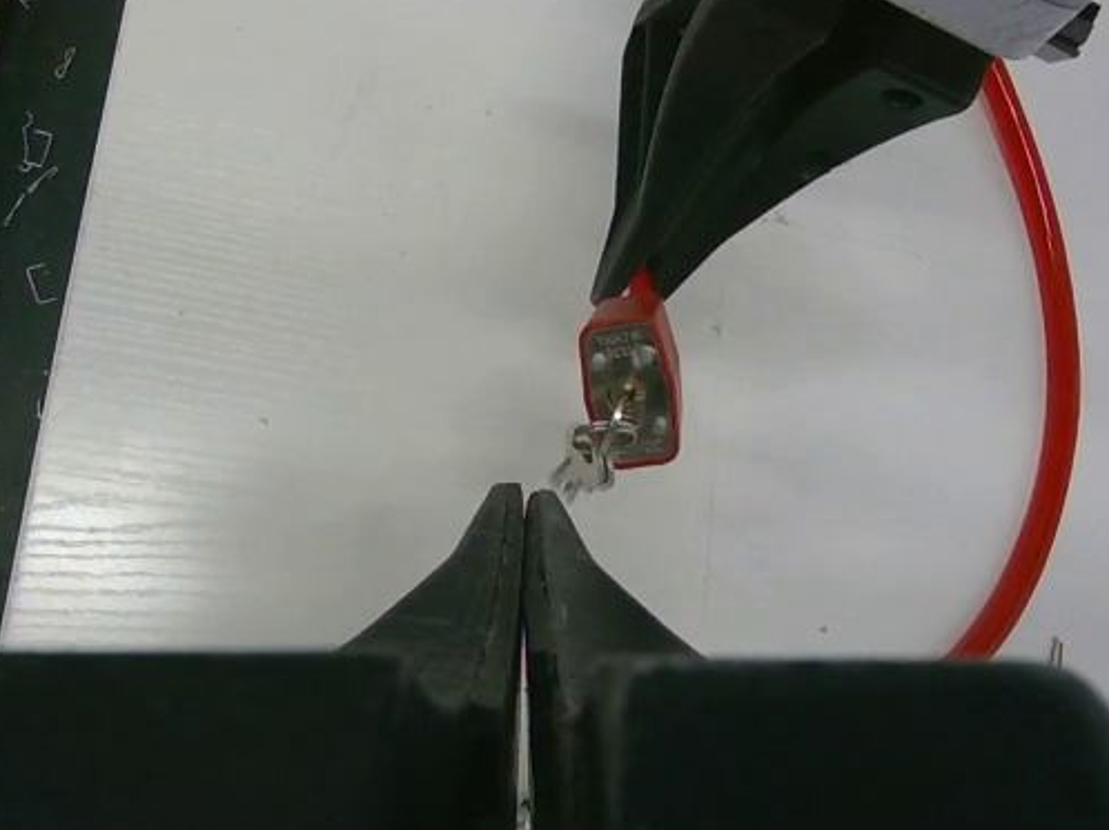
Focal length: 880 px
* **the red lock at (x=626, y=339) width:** 2.0 cm
